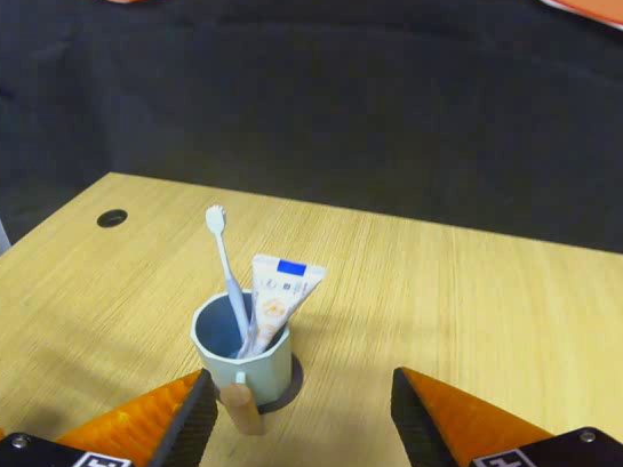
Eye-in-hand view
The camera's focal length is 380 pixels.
**How far off is pixel (x=433, y=159) from whoever took this picture?**
17.2 inches

**What is the distance between the camera and pixel (x=494, y=268)?**
16.5 inches

**If I'm looking through this camera, how far away is pixel (x=546, y=252)?**
17.5 inches

**Tell me: pixel (x=56, y=175) or pixel (x=106, y=433), which is nearer the camera?**
pixel (x=106, y=433)

**If I'm looking through this camera, how far away is pixel (x=263, y=115)?**
18.1 inches

**please estimate depth for pixel (x=349, y=312)**
14.4 inches

